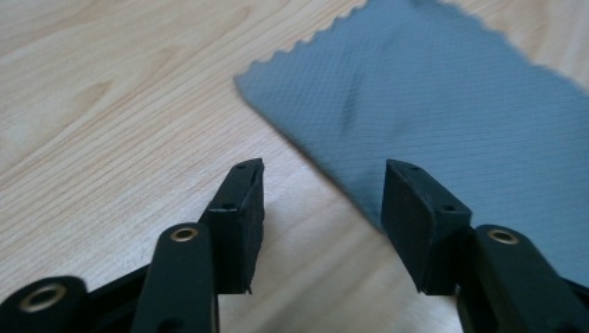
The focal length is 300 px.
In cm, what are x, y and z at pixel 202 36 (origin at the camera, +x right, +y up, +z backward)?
(-4.9, 6.8, -15.7)

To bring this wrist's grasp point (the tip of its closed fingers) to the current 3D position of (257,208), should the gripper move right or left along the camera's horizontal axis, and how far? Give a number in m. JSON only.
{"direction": "left", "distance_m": 0.020}

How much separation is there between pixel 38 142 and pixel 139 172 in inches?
1.91

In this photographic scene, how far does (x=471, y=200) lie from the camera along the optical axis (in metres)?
0.115

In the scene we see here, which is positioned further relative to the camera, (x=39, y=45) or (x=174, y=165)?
(x=39, y=45)

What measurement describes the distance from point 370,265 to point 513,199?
0.063 meters

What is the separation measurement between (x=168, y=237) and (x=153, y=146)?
7.2 cm

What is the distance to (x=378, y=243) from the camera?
108 mm

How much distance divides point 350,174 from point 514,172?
6.7 cm

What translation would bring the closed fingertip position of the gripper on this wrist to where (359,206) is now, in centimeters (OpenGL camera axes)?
(1.5, -0.7, -0.1)

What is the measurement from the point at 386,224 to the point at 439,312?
0.107ft

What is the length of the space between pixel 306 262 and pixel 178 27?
13.9cm

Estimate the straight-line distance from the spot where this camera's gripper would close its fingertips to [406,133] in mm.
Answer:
47

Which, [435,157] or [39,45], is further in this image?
[39,45]

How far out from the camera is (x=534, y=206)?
11.5 cm

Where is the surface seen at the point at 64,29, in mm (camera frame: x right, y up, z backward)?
(-122, 73, -159)

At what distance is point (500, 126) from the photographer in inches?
5.18

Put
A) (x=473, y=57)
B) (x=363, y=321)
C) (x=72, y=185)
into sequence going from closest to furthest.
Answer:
(x=363, y=321)
(x=72, y=185)
(x=473, y=57)

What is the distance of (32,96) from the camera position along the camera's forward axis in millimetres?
138

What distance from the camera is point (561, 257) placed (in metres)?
0.106

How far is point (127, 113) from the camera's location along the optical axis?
0.134 metres

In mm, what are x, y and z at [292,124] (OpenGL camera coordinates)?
(-1, 19, -132)

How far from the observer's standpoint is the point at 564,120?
134mm

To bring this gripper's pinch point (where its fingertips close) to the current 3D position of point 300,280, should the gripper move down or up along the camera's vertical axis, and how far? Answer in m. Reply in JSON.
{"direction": "down", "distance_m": 0.031}

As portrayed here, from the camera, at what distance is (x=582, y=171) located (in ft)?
0.400

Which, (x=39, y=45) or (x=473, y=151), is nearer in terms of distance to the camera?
(x=473, y=151)

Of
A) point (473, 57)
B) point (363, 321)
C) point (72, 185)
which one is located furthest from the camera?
point (473, 57)
